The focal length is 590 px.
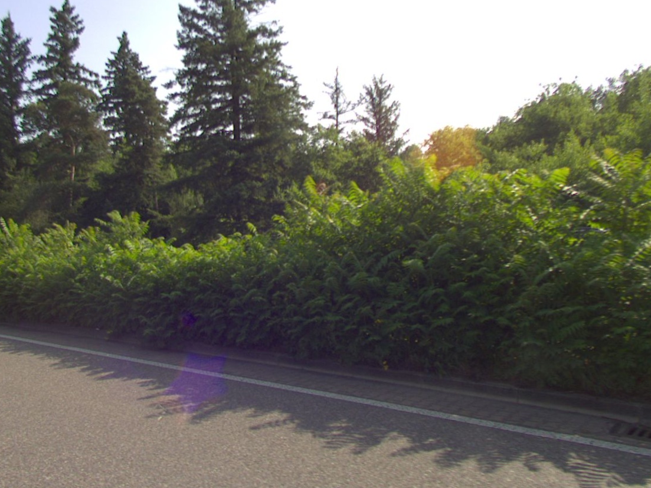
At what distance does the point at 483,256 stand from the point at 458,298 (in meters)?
0.61

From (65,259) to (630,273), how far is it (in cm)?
1045

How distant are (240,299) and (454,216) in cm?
310

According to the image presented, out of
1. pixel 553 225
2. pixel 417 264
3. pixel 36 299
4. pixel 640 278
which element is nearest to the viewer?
pixel 640 278

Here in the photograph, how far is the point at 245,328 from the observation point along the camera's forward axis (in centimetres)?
822

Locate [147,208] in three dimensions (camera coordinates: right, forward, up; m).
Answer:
(-17.10, 54.71, 3.35)

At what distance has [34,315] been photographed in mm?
10965

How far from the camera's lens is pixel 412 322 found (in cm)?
705

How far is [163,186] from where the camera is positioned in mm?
50951

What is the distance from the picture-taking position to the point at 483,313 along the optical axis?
657 cm

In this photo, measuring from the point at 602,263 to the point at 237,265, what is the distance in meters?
4.61

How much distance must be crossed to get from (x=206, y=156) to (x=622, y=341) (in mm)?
38554

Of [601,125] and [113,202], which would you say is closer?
[601,125]

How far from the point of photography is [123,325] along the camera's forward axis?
9368mm

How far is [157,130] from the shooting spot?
55.2 metres

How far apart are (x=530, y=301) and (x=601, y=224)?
4.79 ft

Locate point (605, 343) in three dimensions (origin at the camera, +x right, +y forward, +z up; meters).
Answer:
(2.54, 5.81, -0.90)

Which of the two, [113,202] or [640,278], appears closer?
[640,278]

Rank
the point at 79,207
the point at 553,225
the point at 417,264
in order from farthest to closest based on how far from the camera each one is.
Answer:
the point at 79,207
the point at 417,264
the point at 553,225

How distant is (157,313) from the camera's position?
30.4 ft

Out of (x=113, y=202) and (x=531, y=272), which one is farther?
(x=113, y=202)

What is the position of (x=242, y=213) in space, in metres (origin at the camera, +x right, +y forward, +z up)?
(-6.31, 43.81, 2.25)

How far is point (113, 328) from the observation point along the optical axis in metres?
9.68
